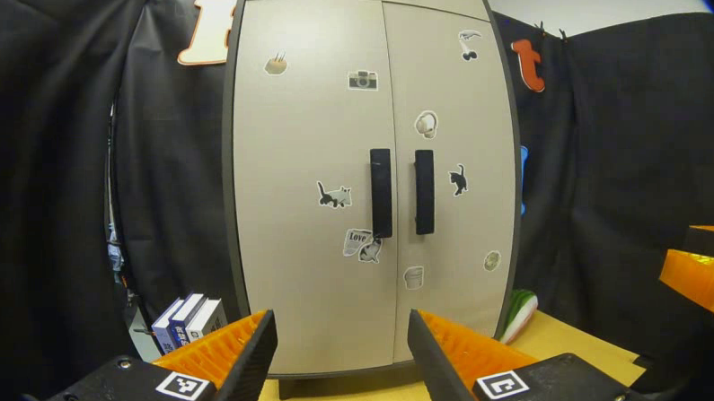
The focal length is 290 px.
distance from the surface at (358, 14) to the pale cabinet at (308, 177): 33 cm
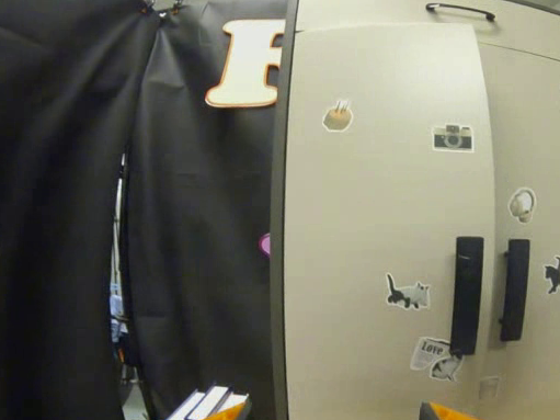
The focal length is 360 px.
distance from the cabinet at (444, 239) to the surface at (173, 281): 63 cm
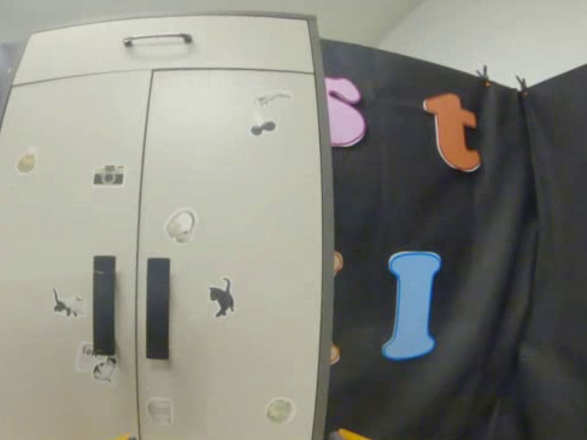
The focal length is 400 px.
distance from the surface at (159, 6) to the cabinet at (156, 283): 210 cm
